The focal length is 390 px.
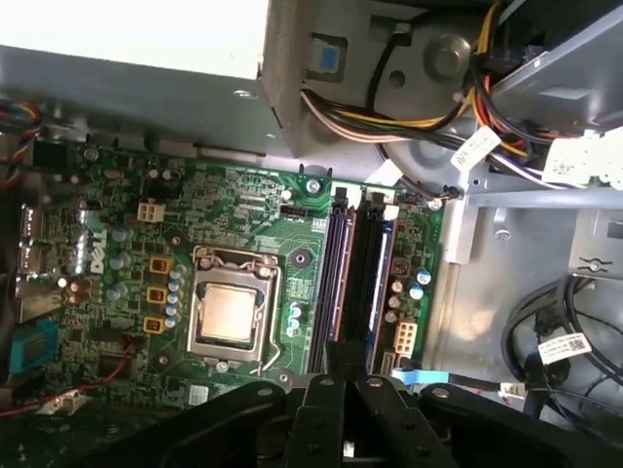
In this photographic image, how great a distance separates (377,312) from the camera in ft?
0.681

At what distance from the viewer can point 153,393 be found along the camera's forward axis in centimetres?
23.9

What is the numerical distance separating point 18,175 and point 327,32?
185 millimetres

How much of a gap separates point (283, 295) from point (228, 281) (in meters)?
0.034

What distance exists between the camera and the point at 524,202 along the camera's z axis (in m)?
0.167

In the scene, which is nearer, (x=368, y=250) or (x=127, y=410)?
(x=368, y=250)

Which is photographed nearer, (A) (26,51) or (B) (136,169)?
(A) (26,51)

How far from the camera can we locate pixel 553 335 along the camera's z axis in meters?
0.230

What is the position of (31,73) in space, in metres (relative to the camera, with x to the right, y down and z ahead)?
(-0.079, -0.046, 0.108)

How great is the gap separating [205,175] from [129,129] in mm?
47

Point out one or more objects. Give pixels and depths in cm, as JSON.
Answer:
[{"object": "green motherboard", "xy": [244, 211], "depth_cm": 22.8}, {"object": "processor socket", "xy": [229, 312], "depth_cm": 22.7}]

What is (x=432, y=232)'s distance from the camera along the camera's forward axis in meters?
0.229

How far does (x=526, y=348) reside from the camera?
25.1 centimetres

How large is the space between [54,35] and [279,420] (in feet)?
0.352

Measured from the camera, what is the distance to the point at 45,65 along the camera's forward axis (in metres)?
0.097

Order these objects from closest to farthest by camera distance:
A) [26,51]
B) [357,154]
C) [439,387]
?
[26,51] < [439,387] < [357,154]

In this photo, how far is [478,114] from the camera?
0.191 metres

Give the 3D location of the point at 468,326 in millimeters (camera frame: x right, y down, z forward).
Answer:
(103, 58, 251)
